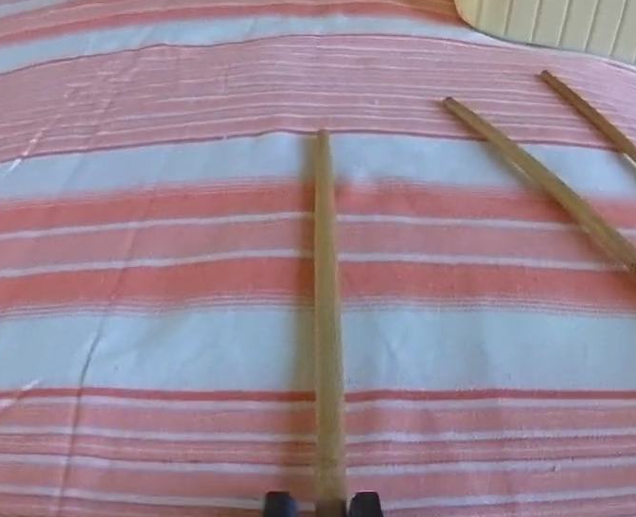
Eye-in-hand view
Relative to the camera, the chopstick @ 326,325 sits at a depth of 154 mm.
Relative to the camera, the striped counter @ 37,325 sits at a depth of 154 mm.
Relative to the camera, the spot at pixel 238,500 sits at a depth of 121 mm.
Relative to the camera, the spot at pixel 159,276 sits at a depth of 166 mm.
